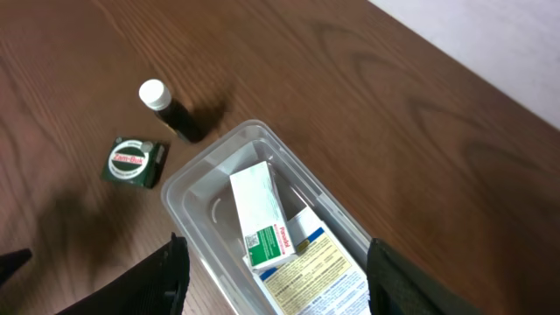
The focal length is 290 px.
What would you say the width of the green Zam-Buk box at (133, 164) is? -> About 7.0 centimetres
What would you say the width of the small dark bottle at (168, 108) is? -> About 2.8 centimetres
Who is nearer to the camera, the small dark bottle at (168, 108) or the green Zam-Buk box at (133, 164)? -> The small dark bottle
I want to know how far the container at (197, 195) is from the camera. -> About 34.5 centimetres
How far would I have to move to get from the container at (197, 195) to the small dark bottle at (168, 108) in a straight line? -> About 10.8 centimetres
